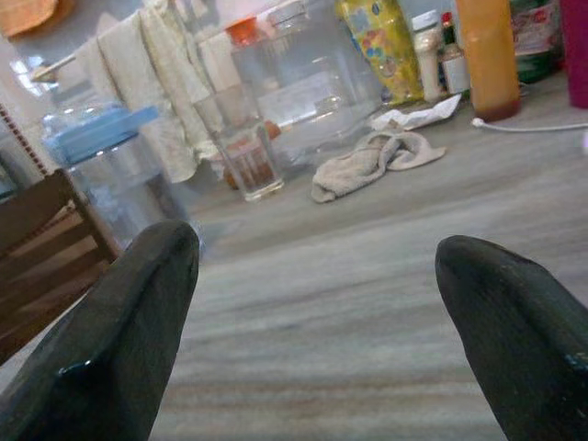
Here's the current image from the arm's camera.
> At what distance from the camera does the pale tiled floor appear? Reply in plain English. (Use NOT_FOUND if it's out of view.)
NOT_FOUND
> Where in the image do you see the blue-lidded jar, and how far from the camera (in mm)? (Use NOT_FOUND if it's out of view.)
(110, 174), 363 millimeters
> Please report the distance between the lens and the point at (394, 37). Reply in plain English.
It's roughly 597 millimeters from the lens.
